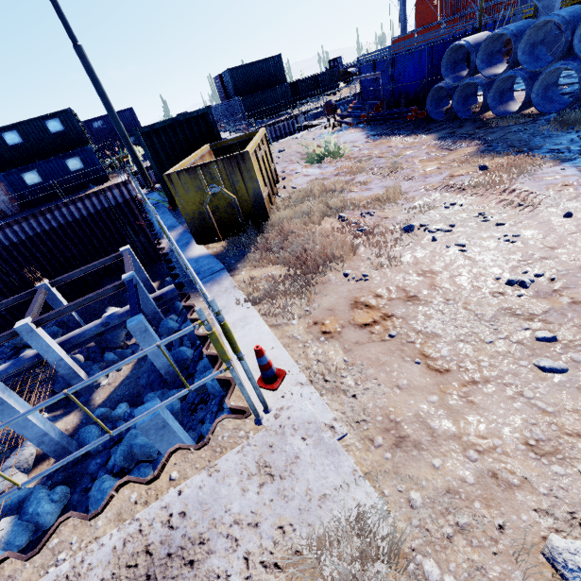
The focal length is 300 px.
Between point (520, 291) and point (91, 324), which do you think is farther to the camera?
point (91, 324)

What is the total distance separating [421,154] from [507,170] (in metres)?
3.61

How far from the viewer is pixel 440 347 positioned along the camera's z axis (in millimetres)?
3059

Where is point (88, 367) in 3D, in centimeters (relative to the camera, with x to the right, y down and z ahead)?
(-1196, 459, 1794)

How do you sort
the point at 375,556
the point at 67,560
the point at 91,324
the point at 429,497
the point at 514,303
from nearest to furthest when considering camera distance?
1. the point at 375,556
2. the point at 429,497
3. the point at 67,560
4. the point at 514,303
5. the point at 91,324

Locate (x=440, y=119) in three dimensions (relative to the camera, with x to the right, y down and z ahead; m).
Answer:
(5.63, -6.40, 11.35)

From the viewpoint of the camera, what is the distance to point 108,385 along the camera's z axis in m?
16.5

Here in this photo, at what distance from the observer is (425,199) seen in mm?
6222

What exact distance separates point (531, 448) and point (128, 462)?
12.6 meters

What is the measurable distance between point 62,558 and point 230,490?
4.63 ft

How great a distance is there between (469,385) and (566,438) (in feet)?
2.22

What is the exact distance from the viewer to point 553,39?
11.3 metres

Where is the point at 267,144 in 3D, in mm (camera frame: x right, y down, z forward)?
(-674, -4377, 9104)

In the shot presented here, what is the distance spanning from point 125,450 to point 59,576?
10.2 m

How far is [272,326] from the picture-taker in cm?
407

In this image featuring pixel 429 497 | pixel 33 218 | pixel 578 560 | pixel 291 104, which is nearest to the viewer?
pixel 578 560

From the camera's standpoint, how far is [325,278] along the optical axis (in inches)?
179

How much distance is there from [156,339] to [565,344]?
12.3 metres

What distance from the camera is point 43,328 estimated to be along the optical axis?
73.0 ft

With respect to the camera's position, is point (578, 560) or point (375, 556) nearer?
point (578, 560)

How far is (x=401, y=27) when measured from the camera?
40437 millimetres

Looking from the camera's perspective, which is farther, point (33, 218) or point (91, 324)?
point (33, 218)

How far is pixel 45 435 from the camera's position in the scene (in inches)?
452
